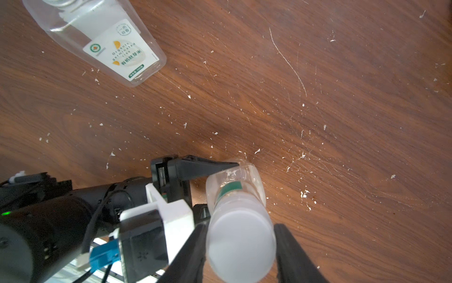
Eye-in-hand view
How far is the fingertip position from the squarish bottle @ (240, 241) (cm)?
1.4cm
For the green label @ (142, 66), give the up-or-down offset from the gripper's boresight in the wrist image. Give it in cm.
7.7cm up
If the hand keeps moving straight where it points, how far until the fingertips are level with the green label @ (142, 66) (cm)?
21.0cm
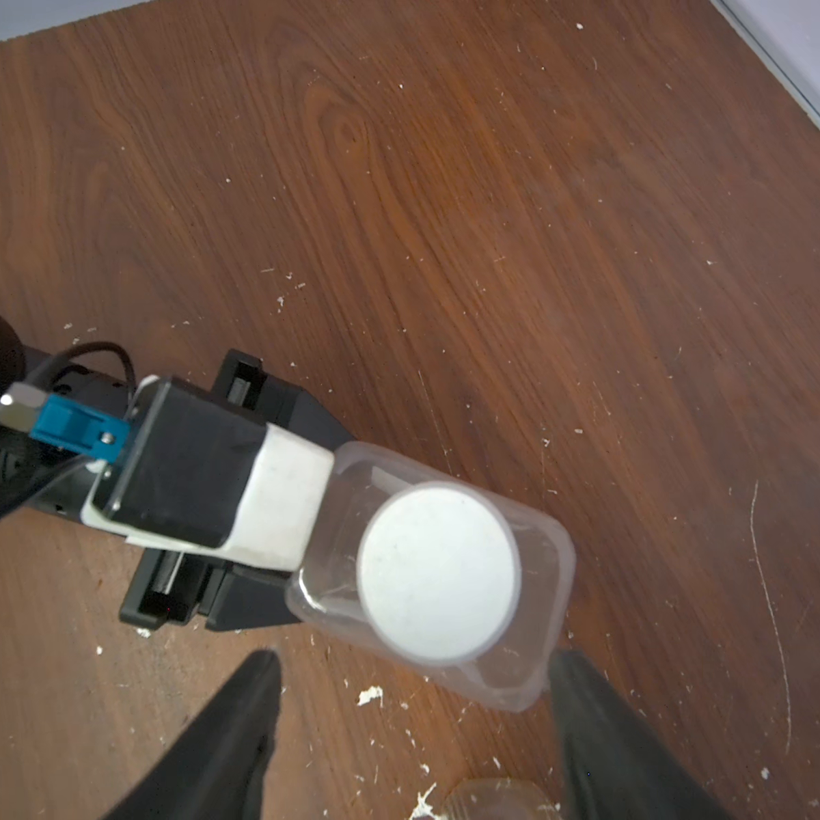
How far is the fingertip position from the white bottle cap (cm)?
2.7cm
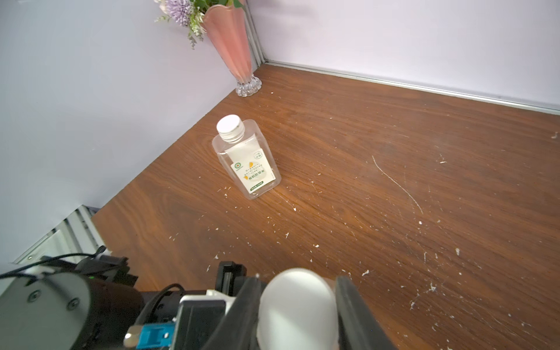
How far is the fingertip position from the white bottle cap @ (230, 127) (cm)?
26.0cm
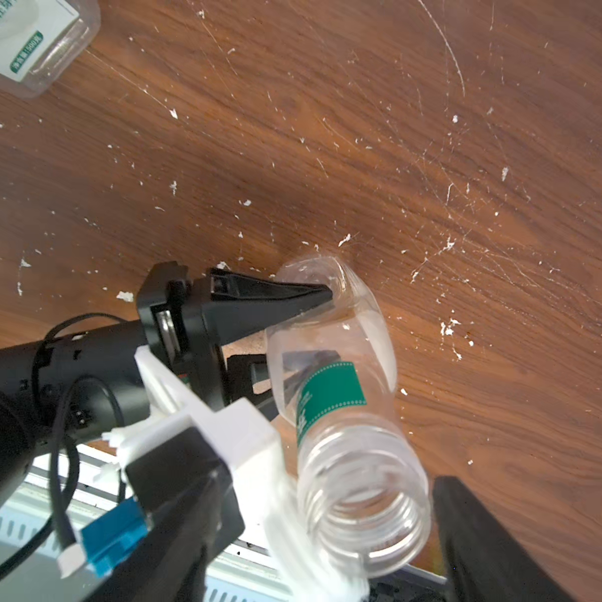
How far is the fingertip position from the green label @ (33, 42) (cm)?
29.6cm
